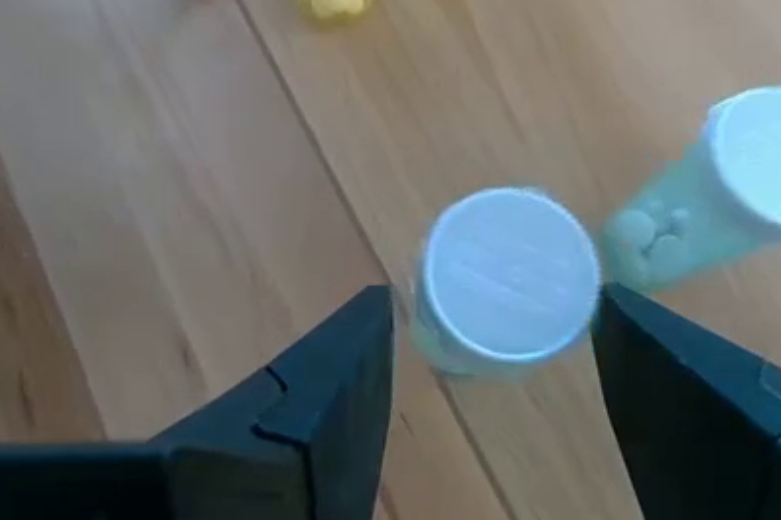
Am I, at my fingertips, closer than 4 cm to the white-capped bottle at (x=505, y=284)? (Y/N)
Y
